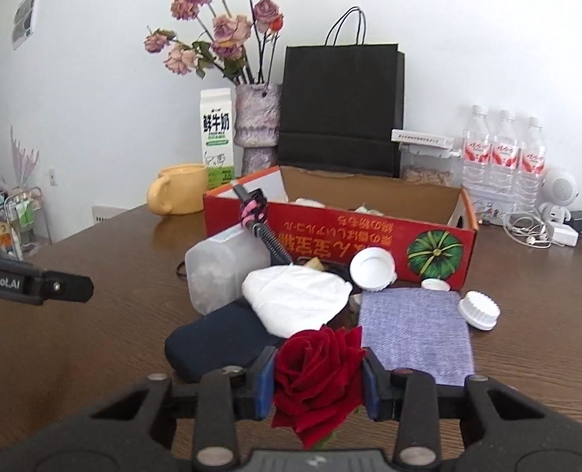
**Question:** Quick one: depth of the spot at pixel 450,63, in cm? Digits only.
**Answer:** 63.1

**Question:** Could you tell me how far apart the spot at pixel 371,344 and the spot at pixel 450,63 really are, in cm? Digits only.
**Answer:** 66.9

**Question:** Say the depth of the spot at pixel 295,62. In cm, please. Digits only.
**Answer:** 68.4

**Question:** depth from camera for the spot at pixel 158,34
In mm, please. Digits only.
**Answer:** 712

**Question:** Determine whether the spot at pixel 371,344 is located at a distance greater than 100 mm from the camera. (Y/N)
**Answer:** Y

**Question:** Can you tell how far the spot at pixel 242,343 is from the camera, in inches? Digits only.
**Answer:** 9.0

